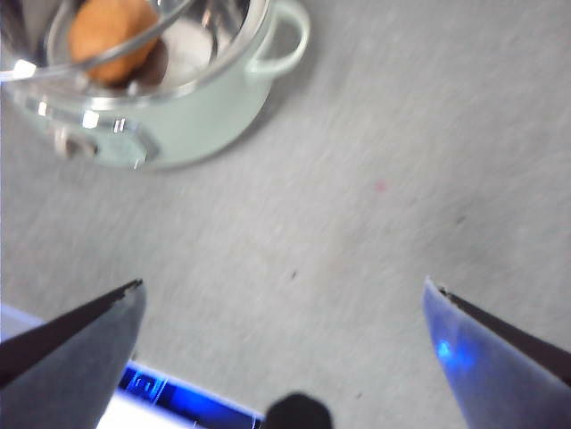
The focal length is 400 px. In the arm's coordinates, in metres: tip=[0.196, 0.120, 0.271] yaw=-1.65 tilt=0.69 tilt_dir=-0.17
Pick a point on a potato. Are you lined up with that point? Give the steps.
Potato: pixel (111, 40)
Spot straight below the gripper: (268, 325)
Error right in the image ≈ -0.139 m
Error up in the image ≈ 0.219 m
Image right, in the arm's axes = (cos(yaw), sin(yaw)) = (cos(-1.65), sin(-1.65)) = (-0.079, -0.997)
Image up, in the arm's axes = (-sin(yaw), cos(yaw)) = (0.997, -0.079)
Move = error right × image right + error up × image up = -0.139 × (-0.079, -0.997) + 0.219 × (0.997, -0.079) = (0.229, 0.121) m
Target = tip + move = (0.196, 0.120) + (0.229, 0.121) = (0.425, 0.241) m
Length of the move = √(0.229² + 0.121²) = 0.259 m
Lined up (within 0.02 m)? 0.259 ≥ 0.02, so no
